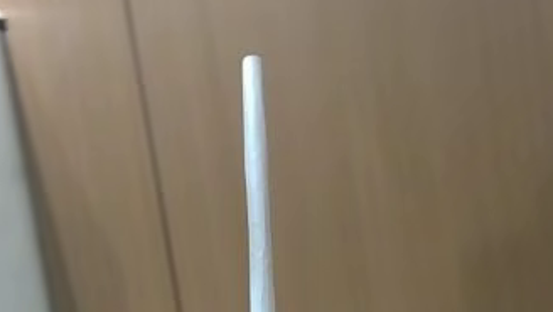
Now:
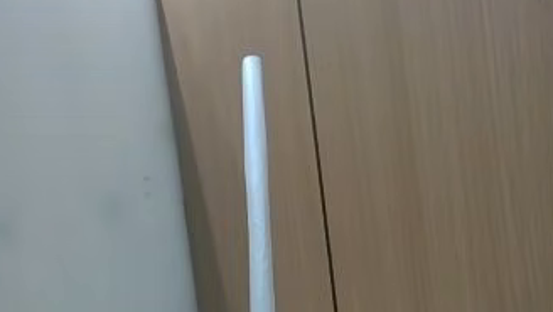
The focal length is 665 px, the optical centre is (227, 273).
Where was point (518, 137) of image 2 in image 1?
[318, 165]
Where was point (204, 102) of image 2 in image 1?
[55, 142]
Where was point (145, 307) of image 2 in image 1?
out of view
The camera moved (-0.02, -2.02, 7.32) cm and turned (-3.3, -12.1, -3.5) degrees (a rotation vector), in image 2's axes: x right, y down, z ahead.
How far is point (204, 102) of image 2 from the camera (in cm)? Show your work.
Same point in image 1: (55, 142)
Lens distortion: small
Corrected for the turn = (55, 142) rotated by (3.3, 12.1, 3.5) degrees = (207, 100)
Parallax in x = 207 - 204 = 3 px, too small to triangulate
Depth: about 84.5 cm
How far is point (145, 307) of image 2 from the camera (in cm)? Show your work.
Same point in image 1: out of view, so can't triangulate
Depth: about 93.5 cm
